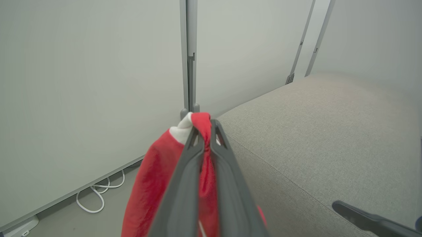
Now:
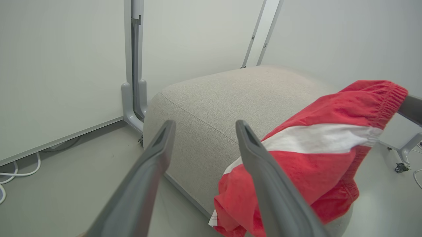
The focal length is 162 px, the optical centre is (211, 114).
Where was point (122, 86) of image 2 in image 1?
[181, 112]
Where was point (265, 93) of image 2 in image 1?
[319, 120]
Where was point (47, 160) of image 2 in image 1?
[129, 174]
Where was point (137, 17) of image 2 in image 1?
[191, 54]
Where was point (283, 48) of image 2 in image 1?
[337, 52]
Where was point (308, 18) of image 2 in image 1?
[366, 18]
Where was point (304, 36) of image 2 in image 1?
[363, 37]
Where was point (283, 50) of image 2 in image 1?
[337, 54]
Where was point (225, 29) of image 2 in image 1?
[270, 43]
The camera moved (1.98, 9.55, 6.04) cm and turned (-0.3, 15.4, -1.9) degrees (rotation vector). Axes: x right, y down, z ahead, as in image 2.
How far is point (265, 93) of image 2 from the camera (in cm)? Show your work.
Same point in image 1: (319, 120)
Lens distortion: small
Corrected for the turn = (319, 120) rotated by (0.3, -15.4, 1.9) degrees = (264, 121)
Disparity in y = 121 - 93 = 28 px
Pixels from centre = 121 - 114 = 7 px
Depth = (focal length * move down - pixels from centre * move ahead) / disparity = (162 * 9.55 - 7 * 6.04) / 28 = (1547.1 - 42.28) / 28 = 1504.82 / 28 = 53.7 cm
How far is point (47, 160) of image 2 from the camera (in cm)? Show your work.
Same point in image 1: (129, 174)
Lens distortion: too large to triangulate
Estimated depth: about 55.9 cm
